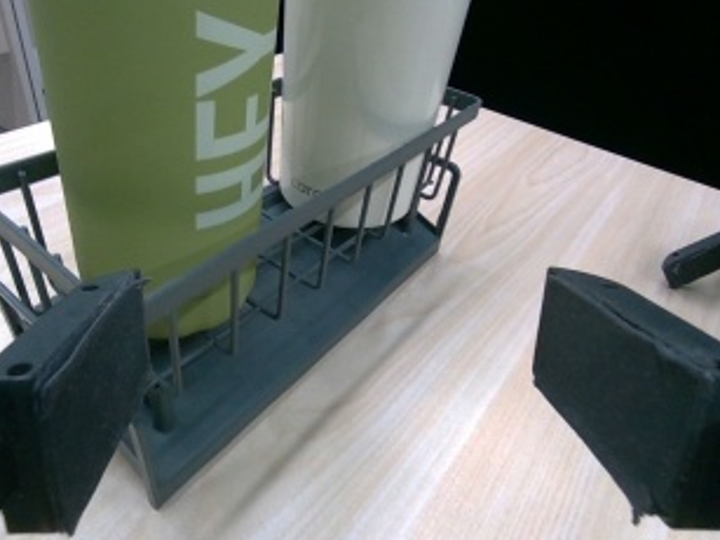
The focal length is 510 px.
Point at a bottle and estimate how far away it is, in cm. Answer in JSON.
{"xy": [374, 27], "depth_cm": 20.2}
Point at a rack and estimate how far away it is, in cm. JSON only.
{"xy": [242, 369], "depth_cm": 22.5}
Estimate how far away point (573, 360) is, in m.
0.084
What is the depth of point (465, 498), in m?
0.208
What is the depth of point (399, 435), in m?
0.228
